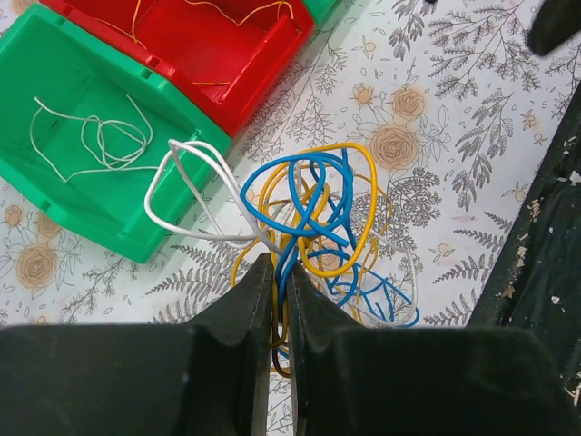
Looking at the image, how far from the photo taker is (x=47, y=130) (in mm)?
329

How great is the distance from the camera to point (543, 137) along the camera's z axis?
0.282 meters

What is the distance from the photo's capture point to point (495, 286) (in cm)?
26.7

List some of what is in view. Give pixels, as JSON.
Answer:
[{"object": "white cable", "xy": [92, 136]}]

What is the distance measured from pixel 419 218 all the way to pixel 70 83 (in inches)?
12.99

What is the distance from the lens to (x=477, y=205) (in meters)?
0.278

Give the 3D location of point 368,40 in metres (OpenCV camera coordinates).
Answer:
(0.076, -0.163, 0.318)

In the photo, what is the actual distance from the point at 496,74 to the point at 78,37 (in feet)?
1.093

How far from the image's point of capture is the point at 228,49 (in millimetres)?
330

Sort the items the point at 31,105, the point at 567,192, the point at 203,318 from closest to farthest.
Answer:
the point at 203,318 → the point at 567,192 → the point at 31,105

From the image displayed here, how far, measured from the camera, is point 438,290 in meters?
0.268

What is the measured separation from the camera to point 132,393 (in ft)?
0.099

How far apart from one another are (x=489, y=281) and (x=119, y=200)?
31.0 cm

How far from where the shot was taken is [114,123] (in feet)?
1.073

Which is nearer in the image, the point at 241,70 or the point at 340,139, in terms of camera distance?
the point at 241,70

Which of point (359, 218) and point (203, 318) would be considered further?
point (359, 218)

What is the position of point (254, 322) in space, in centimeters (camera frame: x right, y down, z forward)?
(-0.7, 2.3, 8.2)

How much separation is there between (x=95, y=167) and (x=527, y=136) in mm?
370
